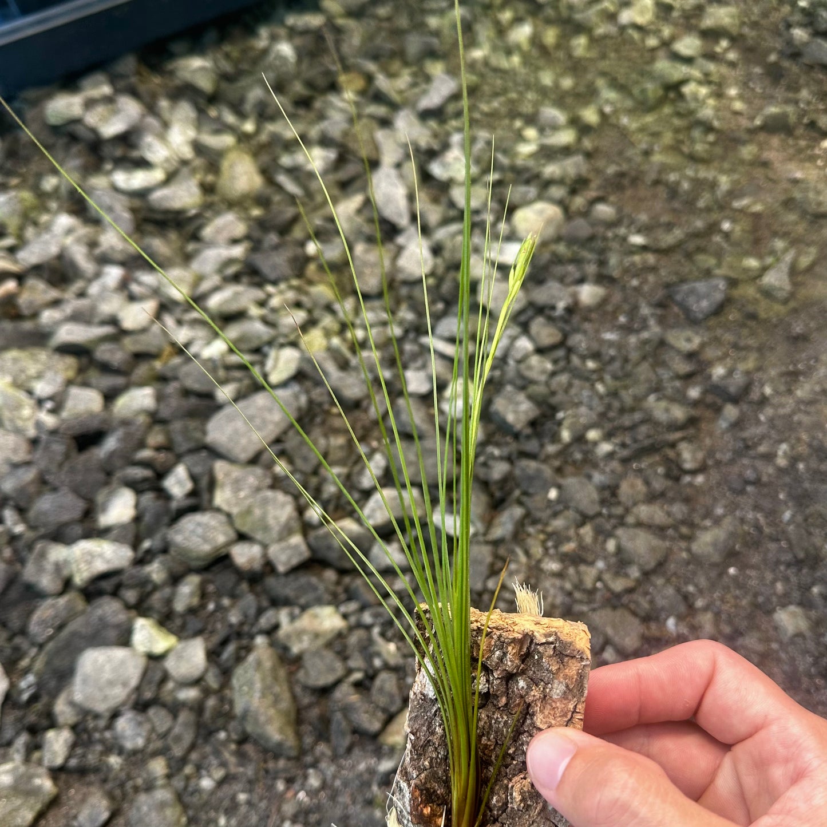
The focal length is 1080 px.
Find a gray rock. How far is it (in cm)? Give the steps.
Location: (266, 700)
Edges: (256, 637), (280, 755)
Span in the image = √((280 - 256)² + (755 - 637)²) = 120 px
Actual span ≈ 4.5 cm
Depth = focal length × actual span / span in the image = 1080 × 4.5 / 120 = 40.5 cm
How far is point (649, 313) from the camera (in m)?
0.505
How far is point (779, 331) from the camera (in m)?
0.487
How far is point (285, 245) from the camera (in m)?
0.529
